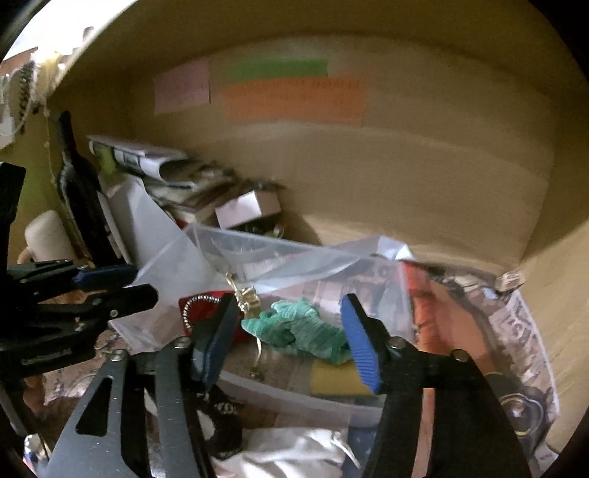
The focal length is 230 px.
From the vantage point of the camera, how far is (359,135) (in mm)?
259

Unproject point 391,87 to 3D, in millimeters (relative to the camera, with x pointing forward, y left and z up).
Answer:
(207, -125, 190)

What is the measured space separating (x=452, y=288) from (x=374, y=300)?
155 millimetres

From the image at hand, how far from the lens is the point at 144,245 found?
277 mm

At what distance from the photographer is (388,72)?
0.20 m

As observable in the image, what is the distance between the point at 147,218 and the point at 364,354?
0.31 m

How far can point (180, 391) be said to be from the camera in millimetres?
52

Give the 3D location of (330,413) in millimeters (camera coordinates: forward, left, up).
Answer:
(113, -27, -108)

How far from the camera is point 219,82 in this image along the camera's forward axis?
276 mm

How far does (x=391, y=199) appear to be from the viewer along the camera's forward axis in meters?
0.29

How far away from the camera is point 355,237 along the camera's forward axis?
0.34m

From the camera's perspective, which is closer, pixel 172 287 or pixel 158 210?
pixel 172 287

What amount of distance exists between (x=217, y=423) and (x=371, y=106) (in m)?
0.34

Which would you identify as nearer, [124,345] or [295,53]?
[124,345]

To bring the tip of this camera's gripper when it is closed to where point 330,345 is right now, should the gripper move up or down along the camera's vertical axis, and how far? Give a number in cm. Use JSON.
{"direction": "down", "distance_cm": 4.3}

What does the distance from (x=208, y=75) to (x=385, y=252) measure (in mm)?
397

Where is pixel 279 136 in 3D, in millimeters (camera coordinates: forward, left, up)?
(299, 12, 152)

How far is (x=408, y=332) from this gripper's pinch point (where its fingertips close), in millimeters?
101

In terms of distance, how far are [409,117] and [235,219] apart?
0.27 metres

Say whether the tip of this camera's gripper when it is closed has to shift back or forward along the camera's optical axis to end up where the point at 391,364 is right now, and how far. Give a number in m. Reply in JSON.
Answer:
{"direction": "back", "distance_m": 0.064}

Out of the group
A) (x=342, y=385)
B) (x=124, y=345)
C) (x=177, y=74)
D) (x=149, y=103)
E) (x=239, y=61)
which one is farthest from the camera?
(x=149, y=103)

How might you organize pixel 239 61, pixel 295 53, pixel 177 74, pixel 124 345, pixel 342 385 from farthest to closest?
pixel 177 74
pixel 239 61
pixel 295 53
pixel 124 345
pixel 342 385

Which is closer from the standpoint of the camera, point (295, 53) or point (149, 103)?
point (295, 53)

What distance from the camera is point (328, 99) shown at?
0.810ft

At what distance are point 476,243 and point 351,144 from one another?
0.24 m

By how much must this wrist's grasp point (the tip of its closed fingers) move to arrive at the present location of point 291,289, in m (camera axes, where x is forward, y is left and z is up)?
(0.157, -0.003, -0.021)

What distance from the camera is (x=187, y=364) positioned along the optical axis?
68 mm
